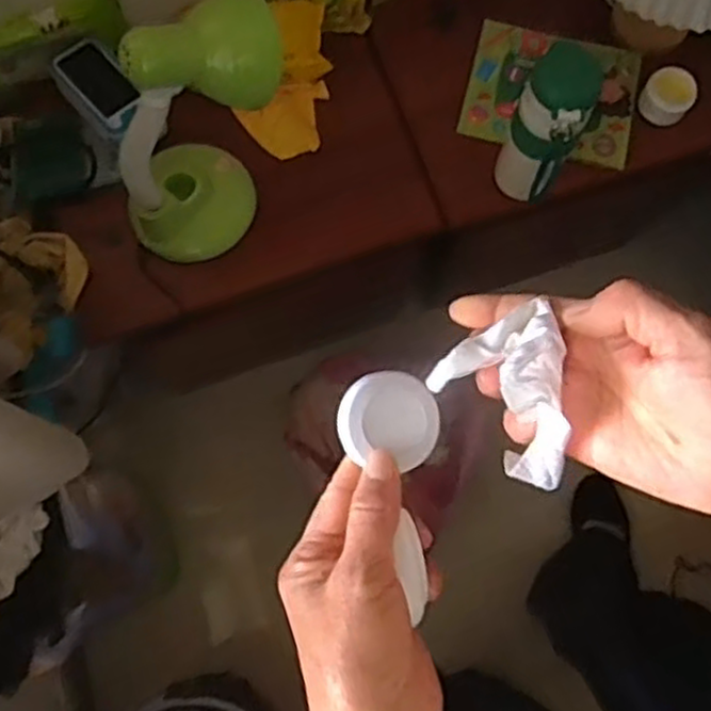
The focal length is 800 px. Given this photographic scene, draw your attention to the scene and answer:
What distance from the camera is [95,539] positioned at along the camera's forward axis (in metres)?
1.04

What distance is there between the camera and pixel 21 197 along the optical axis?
0.97 meters

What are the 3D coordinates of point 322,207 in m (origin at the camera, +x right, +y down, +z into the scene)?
(-0.040, -0.182, 0.966)

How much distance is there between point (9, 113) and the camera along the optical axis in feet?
3.23

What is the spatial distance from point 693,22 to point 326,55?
1.461 ft

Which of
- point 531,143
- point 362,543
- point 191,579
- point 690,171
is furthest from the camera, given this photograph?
point 191,579

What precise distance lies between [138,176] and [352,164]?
0.29m

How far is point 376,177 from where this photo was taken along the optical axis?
979 millimetres

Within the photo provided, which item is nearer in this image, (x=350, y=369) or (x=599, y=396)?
(x=599, y=396)

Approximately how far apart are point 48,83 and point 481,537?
0.97 metres

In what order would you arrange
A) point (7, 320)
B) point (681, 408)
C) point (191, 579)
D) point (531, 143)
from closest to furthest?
point (681, 408), point (531, 143), point (7, 320), point (191, 579)

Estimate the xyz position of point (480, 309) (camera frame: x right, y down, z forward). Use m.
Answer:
(0.061, -0.023, 0.388)

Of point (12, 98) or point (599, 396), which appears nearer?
point (599, 396)

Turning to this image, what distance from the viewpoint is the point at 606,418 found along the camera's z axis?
1.151 ft

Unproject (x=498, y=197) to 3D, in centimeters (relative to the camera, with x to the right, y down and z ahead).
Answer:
(17.7, -19.6, 97.1)

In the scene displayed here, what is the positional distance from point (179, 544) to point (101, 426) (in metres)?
0.24

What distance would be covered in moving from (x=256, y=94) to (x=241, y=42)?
1.94 inches

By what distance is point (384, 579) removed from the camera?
342mm

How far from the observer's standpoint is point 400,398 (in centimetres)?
37.7

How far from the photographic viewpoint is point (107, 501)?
1125 millimetres

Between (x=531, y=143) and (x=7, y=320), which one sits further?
(x=7, y=320)

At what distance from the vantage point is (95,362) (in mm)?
1043

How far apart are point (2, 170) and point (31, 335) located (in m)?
0.21
